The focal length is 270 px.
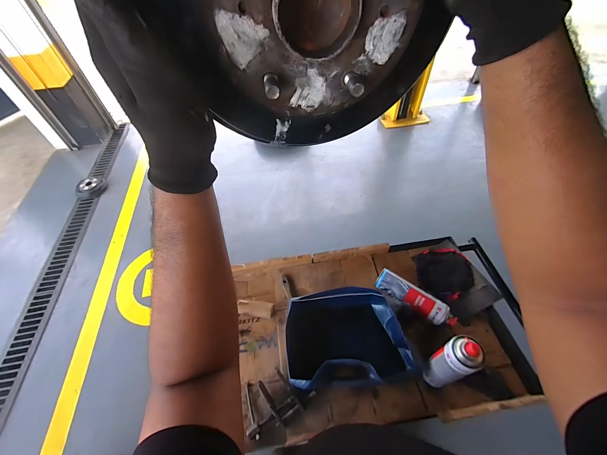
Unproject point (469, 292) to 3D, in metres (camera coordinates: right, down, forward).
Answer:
(0.493, 0.194, 0.798)

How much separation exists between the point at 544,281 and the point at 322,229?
1.952 m

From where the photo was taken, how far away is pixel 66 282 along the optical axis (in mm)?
1930

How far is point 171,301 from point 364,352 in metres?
0.725

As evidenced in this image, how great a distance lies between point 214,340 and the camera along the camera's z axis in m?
0.282

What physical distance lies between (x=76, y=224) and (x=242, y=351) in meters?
2.356

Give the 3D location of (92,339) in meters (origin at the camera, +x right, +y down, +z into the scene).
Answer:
(-1.295, 0.685, 1.645)

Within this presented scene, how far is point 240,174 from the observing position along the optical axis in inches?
104.38

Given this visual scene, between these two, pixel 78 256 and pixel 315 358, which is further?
pixel 78 256

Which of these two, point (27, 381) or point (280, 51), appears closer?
point (280, 51)

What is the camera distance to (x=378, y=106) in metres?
0.264

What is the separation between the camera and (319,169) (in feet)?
8.473

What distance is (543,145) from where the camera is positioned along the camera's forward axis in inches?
7.65

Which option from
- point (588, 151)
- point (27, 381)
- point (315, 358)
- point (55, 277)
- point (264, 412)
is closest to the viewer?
point (588, 151)

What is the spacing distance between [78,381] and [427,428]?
185.0cm

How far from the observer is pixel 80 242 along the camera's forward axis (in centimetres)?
213.8

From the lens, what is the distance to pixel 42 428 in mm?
1401

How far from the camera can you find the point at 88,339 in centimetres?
165.1

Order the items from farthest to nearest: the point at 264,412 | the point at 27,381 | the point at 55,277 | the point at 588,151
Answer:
the point at 55,277 → the point at 27,381 → the point at 264,412 → the point at 588,151

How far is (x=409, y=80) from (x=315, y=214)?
203.4cm

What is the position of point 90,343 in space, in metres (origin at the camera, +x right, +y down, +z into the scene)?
(-1.292, 0.704, 1.628)

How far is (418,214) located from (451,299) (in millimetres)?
1140

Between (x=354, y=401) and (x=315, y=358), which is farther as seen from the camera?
(x=315, y=358)
